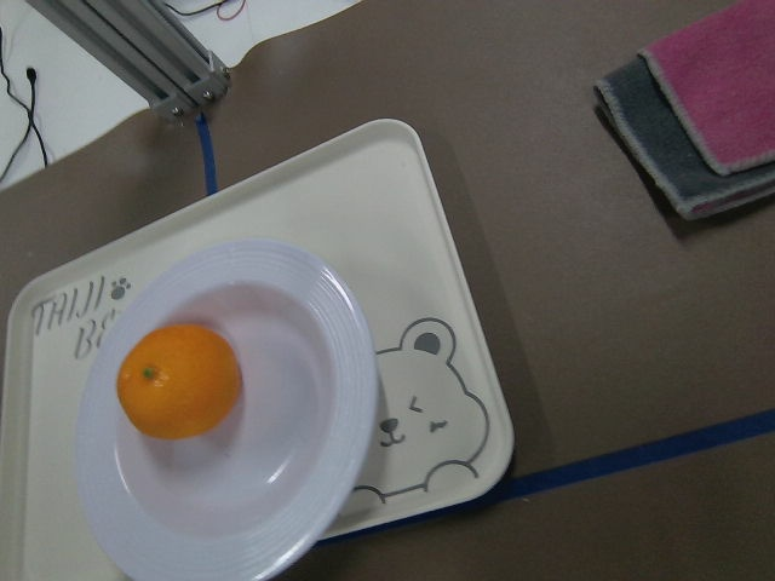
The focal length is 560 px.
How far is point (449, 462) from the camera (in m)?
0.32
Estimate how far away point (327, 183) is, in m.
0.41
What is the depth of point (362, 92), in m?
0.43
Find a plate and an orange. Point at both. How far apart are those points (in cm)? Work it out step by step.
Plate: at (227, 502), depth: about 35.0 cm
Orange: at (178, 381), depth: about 33.9 cm
Gap in the image plane: about 8.2 cm
Depth gap = 35.0 - 33.9 = 1.1 cm
Distance = sqrt(gap in the image plane^2 + depth gap^2) = sqrt(8.2^2 + 1.1^2) = 8.3 cm
